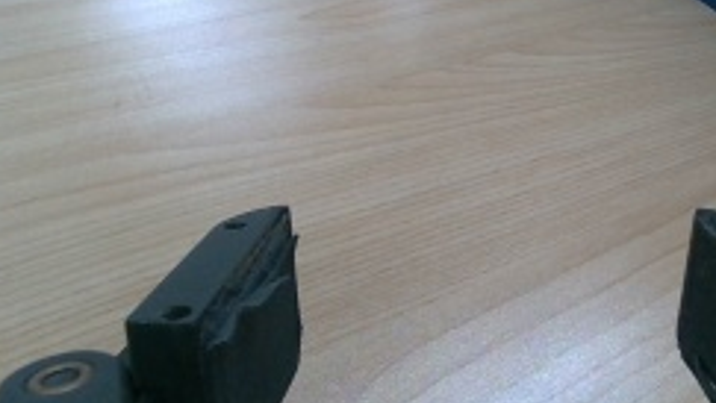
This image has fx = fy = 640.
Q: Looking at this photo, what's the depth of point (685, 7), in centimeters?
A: 30.5 cm, roughly.
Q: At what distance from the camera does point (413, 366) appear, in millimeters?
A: The camera is 165 mm from point (413, 366).
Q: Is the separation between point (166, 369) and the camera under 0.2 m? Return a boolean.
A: True
